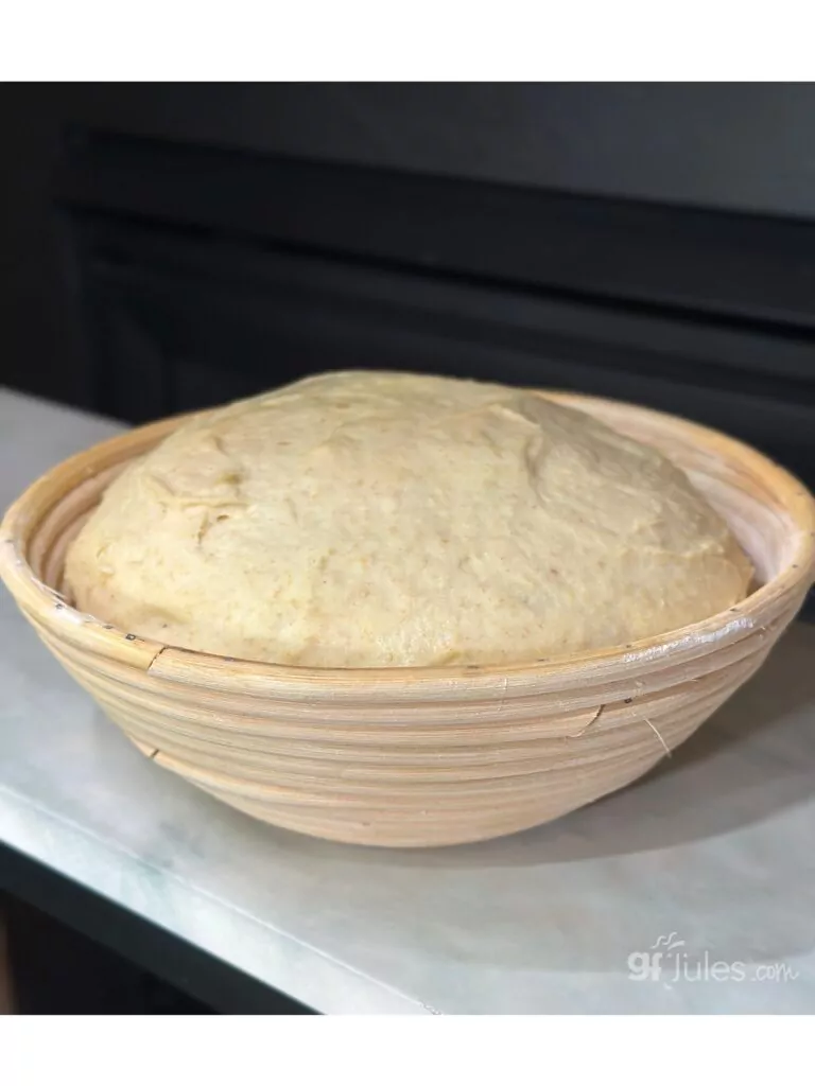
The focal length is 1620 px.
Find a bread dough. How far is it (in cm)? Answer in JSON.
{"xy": [403, 530], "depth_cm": 45.0}
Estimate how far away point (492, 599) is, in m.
0.439
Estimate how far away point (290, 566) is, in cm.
44.4
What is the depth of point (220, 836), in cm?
46.7
